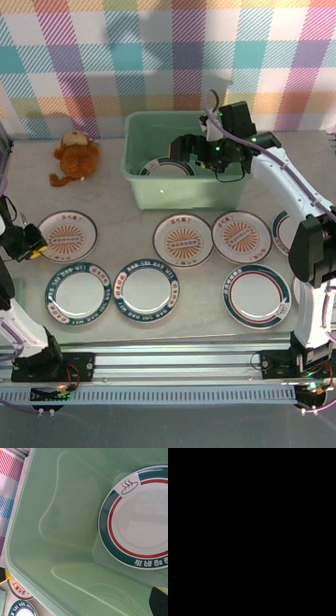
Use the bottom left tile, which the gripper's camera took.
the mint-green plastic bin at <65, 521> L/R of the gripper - left
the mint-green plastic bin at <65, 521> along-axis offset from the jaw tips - 0.193 m
